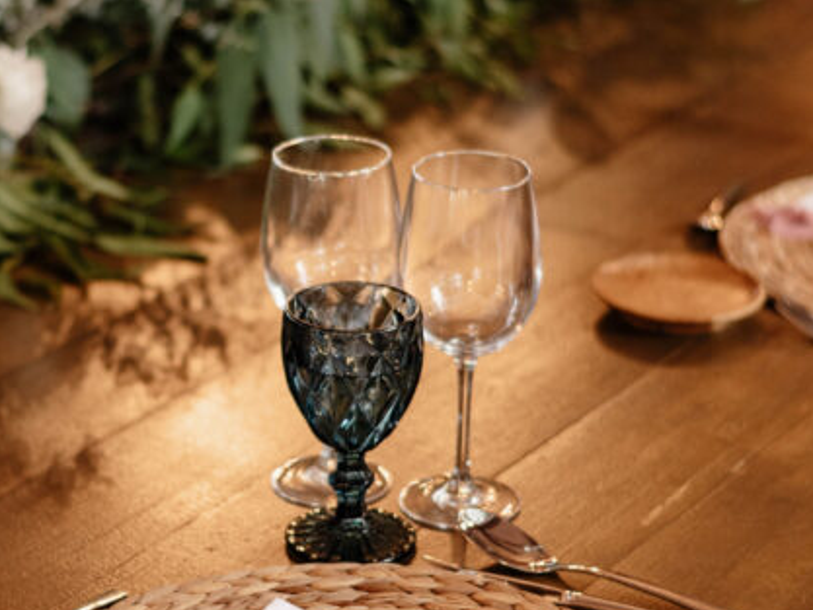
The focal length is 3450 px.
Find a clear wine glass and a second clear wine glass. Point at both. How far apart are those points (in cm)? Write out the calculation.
Clear wine glass: at (328, 246), depth ≈ 197.4 cm
Second clear wine glass: at (468, 297), depth ≈ 191.1 cm
Gap in the image plane ≈ 8.4 cm
Depth gap = 197.4 - 191.1 = 6.3 cm
Straight-line distance = √(gap in the image plane² + depth gap²) = √(8.4² + 6.3²) = 10.5 cm
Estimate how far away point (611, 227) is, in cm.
237.0
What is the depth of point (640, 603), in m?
1.84
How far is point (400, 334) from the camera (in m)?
1.84
